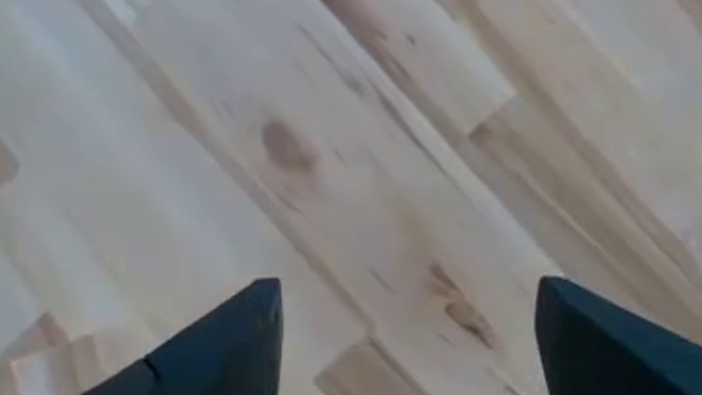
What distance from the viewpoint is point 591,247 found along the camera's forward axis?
31.5 centimetres

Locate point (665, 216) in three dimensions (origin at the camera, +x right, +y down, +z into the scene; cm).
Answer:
(15.6, 0.9, 31.2)

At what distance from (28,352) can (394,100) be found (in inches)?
9.45

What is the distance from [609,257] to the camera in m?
0.314

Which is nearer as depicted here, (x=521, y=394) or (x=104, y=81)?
(x=521, y=394)

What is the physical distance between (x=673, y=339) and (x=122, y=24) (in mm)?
332

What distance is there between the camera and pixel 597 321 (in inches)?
3.37

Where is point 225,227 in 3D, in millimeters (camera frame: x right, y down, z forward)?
(-66, 16, 335)

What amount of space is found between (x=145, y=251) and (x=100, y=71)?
0.334 ft

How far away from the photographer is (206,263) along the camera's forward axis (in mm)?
335

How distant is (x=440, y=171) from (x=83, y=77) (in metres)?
0.201

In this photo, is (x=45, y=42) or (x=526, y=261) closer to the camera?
(x=526, y=261)

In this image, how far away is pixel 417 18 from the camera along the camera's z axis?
1.077ft

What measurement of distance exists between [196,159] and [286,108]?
5.5 centimetres

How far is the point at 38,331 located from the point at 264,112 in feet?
0.564

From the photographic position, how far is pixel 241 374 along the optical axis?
80 millimetres

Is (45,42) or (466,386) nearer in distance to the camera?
(466,386)

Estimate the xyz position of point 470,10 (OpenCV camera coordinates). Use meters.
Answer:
(0.062, -0.096, 0.326)

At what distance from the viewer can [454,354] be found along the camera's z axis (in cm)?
32.0

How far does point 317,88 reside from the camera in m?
0.332

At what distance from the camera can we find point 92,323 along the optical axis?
0.341 meters
